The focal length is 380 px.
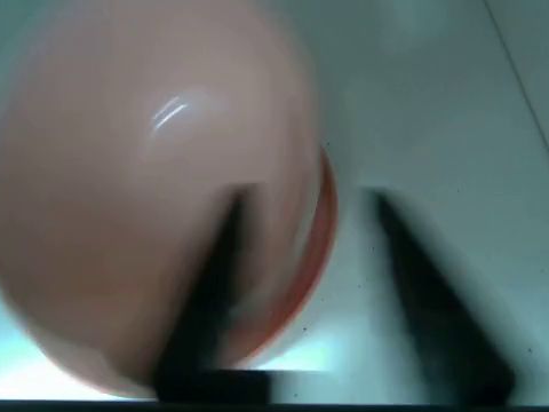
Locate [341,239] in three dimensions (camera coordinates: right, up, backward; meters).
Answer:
(0.032, -0.016, -0.175)

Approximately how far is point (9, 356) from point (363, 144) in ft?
0.71

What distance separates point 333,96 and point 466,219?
10.5 cm

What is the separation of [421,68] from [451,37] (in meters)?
0.03

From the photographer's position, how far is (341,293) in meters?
0.16

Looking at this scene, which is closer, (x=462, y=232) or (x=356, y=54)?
(x=462, y=232)

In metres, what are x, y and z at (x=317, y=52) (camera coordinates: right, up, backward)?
(0.029, 0.103, -0.245)

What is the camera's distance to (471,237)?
161mm

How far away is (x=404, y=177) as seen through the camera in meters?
0.18

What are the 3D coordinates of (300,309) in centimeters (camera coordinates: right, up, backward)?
(1.2, -4.6, -16.5)

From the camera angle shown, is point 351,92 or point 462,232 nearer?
point 462,232

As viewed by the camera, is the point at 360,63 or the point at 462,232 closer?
the point at 462,232

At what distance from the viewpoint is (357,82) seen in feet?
0.73

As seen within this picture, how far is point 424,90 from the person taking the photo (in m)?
0.21

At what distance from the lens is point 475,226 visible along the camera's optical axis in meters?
0.16

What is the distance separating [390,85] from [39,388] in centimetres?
24.6

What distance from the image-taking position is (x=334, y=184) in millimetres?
191

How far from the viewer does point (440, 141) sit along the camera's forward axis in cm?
18.8

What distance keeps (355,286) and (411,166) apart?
6.9 centimetres

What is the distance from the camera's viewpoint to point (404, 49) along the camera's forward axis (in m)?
0.23
